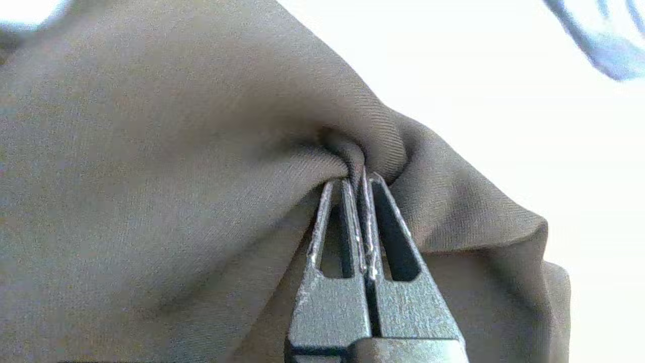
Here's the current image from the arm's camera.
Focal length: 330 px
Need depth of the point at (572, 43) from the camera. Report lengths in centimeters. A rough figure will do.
That's 33 centimeters.

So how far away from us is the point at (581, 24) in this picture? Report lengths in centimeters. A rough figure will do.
34 centimeters.

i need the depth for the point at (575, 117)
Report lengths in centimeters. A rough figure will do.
That's 30 centimeters.

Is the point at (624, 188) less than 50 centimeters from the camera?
Yes

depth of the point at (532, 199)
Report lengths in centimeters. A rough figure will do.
Around 25 centimeters.

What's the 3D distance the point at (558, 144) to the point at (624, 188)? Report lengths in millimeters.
I get 80 millimeters.

